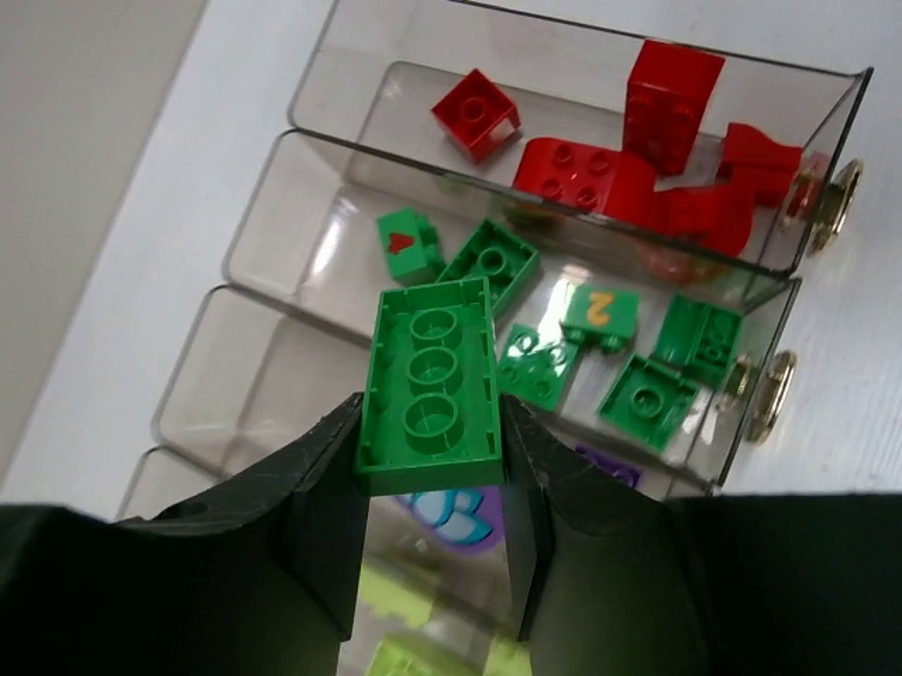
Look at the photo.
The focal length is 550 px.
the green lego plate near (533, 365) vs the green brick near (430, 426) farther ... The green lego plate
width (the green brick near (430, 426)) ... 31 millimetres
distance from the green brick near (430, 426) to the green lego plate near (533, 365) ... 135 millimetres
